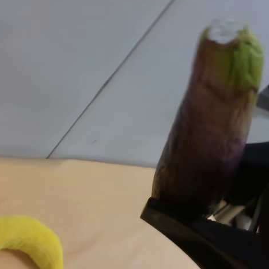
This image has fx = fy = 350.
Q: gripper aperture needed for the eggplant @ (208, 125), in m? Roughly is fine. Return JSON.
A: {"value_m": 0.03}
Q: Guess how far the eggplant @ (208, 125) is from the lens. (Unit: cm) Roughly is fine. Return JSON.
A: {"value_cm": 16}
